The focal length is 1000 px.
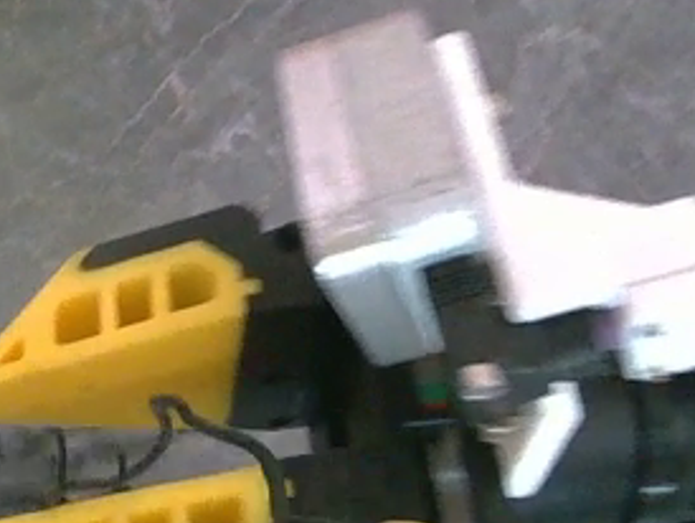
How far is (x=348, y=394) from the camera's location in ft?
0.663

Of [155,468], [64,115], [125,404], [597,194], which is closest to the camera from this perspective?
[125,404]

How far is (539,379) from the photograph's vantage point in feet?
0.443

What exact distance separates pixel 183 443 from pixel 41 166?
0.107 meters

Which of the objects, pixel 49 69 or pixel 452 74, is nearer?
pixel 452 74

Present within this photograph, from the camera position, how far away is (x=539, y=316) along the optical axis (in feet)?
0.435

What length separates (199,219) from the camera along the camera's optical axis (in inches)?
8.11

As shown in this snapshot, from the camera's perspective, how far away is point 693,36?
52.2 centimetres

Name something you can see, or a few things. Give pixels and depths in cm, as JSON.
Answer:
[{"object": "white bracket", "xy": [569, 239], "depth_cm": 13.4}]

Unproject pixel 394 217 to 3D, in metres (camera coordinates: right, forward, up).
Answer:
(0.006, 0.133, 0.006)

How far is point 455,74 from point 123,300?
0.305ft

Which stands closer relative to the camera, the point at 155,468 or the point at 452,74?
the point at 452,74

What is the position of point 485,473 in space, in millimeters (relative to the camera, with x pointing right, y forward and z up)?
(25, 185, -39)

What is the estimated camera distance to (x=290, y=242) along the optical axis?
0.206 metres

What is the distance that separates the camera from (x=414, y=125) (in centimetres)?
13.9

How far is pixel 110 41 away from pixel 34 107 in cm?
4.2

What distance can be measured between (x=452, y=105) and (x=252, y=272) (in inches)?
2.80

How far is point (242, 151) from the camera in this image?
1.253 ft
